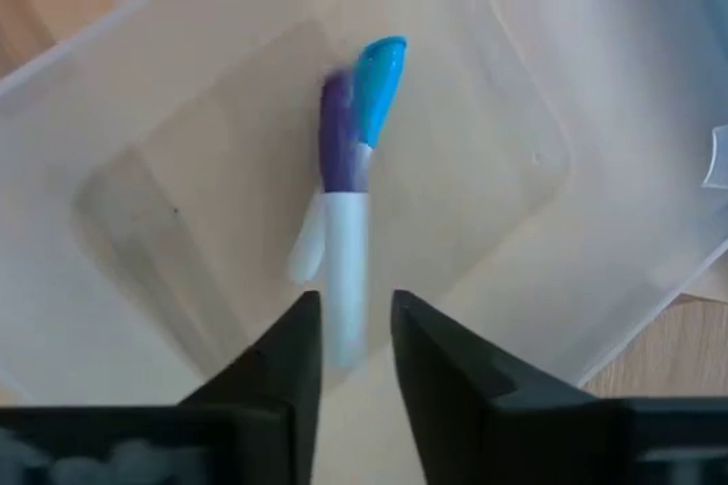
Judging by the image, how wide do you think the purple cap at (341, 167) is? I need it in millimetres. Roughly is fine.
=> Approximately 13 mm.
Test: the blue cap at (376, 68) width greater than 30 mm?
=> No.
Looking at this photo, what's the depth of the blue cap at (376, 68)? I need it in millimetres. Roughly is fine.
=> Approximately 144 mm.
